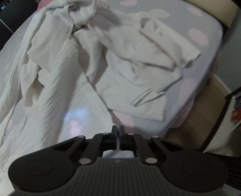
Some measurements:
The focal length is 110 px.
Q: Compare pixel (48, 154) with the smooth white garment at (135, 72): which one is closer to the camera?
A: pixel (48, 154)
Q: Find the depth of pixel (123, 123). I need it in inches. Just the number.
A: 7.9
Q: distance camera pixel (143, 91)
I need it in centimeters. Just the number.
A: 19.6
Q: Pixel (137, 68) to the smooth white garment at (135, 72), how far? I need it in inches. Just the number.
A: 0.4
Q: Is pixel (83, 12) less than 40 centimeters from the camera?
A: Yep.
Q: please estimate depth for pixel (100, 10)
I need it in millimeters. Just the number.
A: 195
